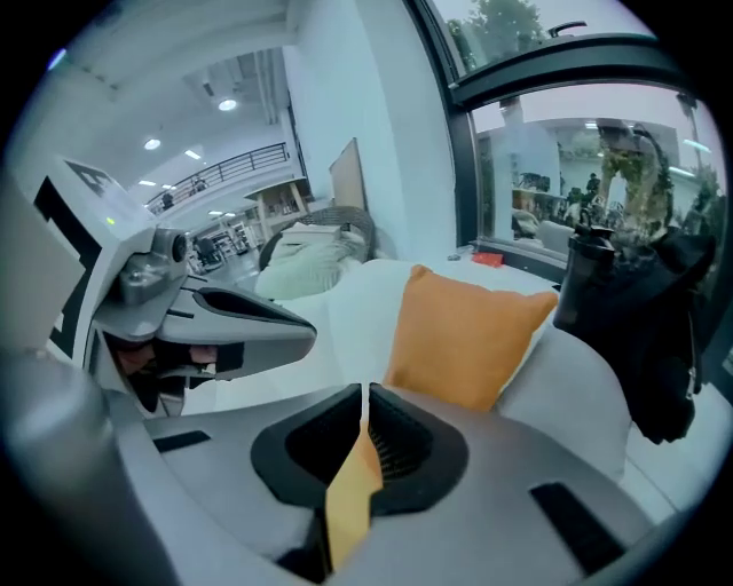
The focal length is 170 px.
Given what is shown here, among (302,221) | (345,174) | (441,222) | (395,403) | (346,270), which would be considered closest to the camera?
(395,403)

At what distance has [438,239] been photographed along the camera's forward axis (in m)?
0.64

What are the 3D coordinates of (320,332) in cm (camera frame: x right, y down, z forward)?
(-11.2, 8.3, 41.6)

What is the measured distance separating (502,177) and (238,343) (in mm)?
1067

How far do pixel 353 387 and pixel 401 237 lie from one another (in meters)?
0.62

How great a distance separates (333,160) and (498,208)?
111.8cm

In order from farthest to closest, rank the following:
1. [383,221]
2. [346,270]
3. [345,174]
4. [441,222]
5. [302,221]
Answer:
[345,174]
[302,221]
[383,221]
[441,222]
[346,270]

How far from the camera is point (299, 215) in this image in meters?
1.53

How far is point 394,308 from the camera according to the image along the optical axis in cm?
35.2

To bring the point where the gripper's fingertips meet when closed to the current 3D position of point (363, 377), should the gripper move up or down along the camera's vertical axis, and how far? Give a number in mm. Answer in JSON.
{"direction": "down", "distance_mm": 122}

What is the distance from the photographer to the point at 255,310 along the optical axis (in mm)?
116

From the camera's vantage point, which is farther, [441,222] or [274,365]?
[441,222]

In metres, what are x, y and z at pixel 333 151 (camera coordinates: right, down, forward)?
(-0.218, -1.035, 0.976)

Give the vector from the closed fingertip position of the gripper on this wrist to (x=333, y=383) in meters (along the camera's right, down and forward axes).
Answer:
(-0.069, 0.154, 0.285)

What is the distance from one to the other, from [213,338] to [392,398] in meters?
0.10

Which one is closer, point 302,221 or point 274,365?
point 274,365

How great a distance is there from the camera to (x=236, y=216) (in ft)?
15.49

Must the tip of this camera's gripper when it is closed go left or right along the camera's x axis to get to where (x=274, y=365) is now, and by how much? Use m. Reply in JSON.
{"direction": "left", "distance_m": 0.050}

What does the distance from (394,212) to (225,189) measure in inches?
296.09

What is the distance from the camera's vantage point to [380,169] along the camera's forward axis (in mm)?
572

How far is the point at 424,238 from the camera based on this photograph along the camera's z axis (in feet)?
2.01

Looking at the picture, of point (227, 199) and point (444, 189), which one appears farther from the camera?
point (227, 199)

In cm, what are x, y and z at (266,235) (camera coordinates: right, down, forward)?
(-96.4, -62.7, 148.9)

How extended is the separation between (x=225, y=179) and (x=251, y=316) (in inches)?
314.03

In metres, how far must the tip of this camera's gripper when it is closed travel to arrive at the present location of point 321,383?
0.34

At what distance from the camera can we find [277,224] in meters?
1.54

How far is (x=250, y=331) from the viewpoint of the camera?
8.2 cm
